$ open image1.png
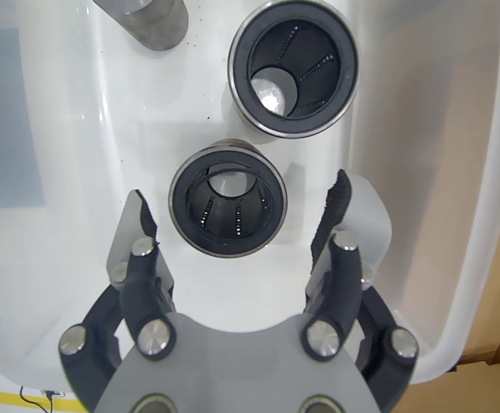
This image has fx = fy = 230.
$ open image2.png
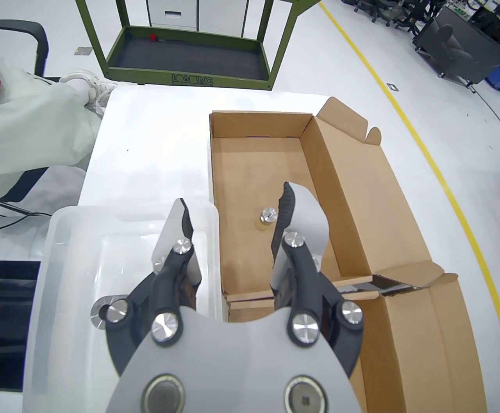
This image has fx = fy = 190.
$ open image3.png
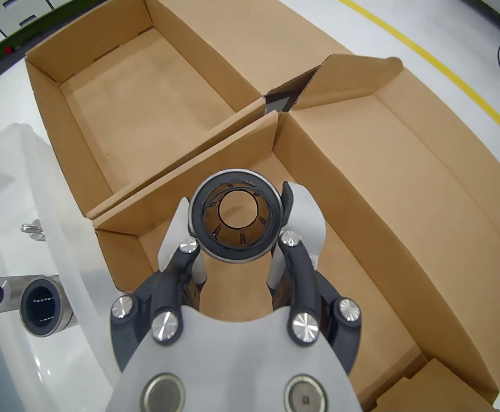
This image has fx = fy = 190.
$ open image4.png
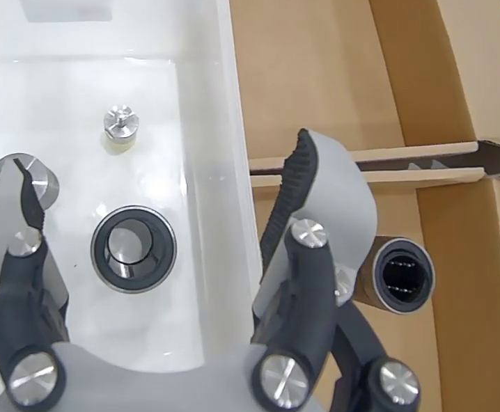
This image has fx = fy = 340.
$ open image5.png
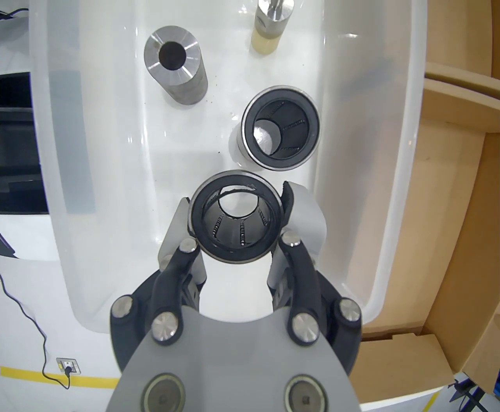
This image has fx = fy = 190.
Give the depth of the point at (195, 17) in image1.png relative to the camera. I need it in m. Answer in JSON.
{"answer_m": 0.130}
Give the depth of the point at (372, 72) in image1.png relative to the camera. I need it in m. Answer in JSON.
{"answer_m": 0.130}
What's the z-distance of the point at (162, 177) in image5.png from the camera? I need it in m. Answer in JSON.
{"answer_m": 0.189}
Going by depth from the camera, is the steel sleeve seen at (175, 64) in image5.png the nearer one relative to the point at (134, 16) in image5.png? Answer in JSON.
{"answer": true}
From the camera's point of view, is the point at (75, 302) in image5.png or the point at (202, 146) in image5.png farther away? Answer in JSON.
{"answer": "point at (202, 146) in image5.png"}
